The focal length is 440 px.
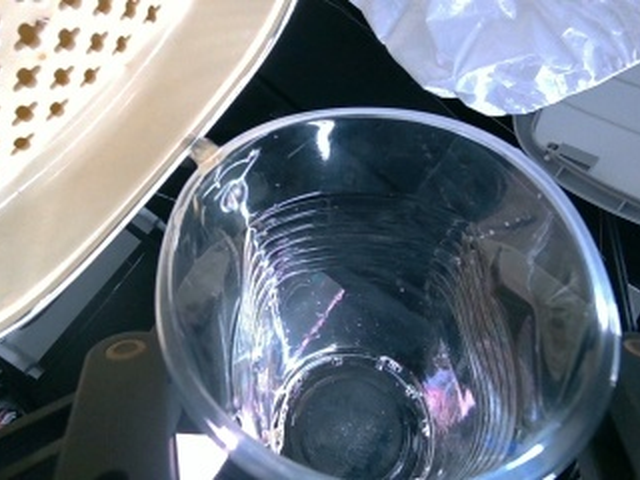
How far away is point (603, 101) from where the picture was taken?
11.95 inches

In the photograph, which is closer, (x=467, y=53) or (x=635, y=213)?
(x=467, y=53)

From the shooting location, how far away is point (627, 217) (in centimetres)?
26.5

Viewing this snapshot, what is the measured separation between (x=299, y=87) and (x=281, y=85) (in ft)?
0.234

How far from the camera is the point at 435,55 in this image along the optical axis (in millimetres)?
226

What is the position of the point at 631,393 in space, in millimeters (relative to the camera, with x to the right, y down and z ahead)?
(44, 22, 61)

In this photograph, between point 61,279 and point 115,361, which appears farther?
point 61,279

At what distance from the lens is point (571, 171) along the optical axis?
0.289 metres

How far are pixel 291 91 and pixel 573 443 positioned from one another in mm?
1708

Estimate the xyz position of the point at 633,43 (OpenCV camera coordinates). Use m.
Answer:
(0.120, -0.075, 0.166)

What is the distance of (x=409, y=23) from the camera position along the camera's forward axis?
225 mm

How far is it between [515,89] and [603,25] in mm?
50

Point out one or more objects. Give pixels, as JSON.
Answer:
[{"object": "clear glass", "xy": [389, 301]}]

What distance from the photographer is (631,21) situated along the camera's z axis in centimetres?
16.1

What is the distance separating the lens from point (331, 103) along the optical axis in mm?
1637

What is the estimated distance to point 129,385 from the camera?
64 millimetres

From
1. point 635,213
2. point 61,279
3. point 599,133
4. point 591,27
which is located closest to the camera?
point 61,279
